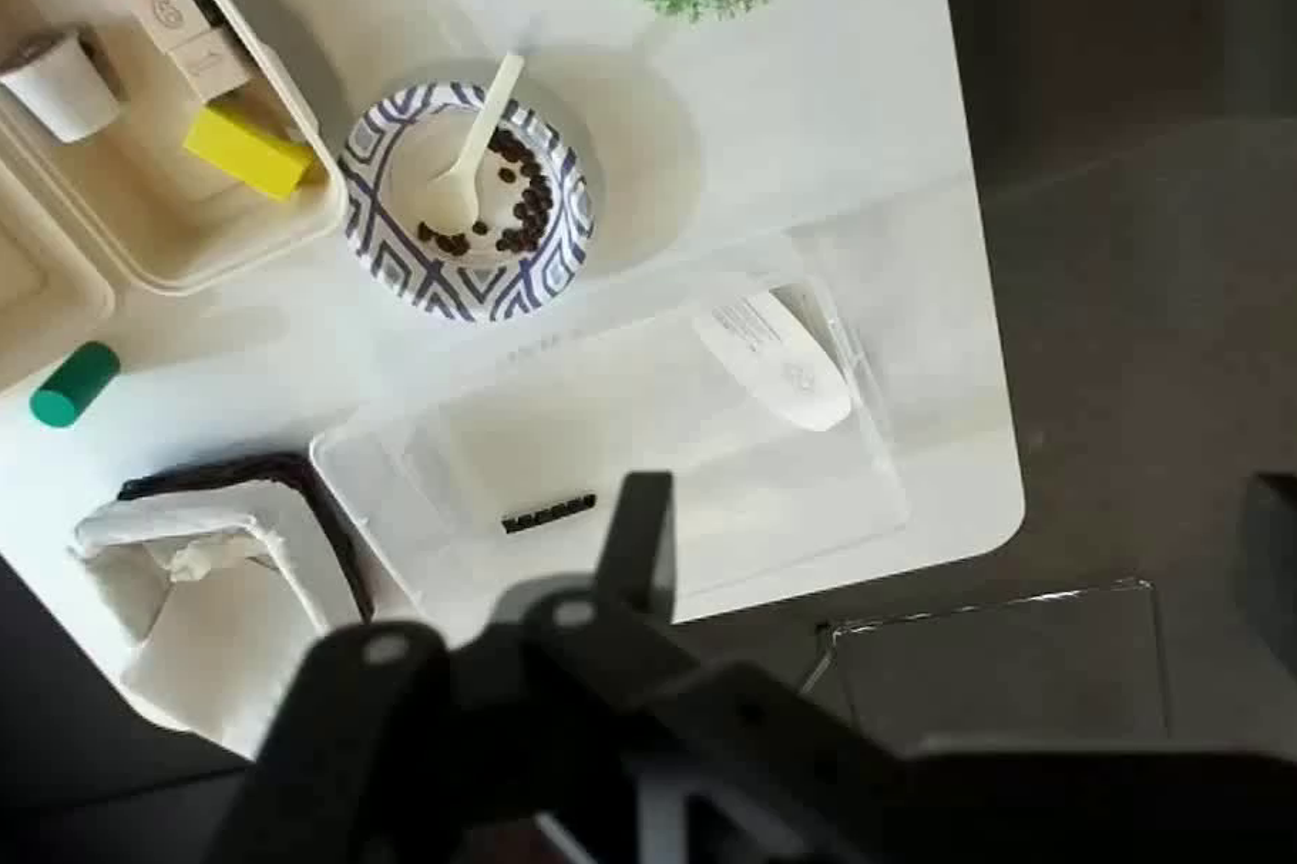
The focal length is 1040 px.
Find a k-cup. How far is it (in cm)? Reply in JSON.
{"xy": [64, 88], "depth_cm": 56.9}
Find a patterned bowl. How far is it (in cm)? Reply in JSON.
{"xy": [461, 291], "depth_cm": 66.9}
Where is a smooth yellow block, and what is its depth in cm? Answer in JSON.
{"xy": [249, 153], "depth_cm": 60.5}
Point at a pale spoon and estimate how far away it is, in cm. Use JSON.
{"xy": [479, 138], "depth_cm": 61.0}
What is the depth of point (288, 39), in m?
0.606
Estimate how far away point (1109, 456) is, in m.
1.814
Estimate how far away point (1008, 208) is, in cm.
155.4
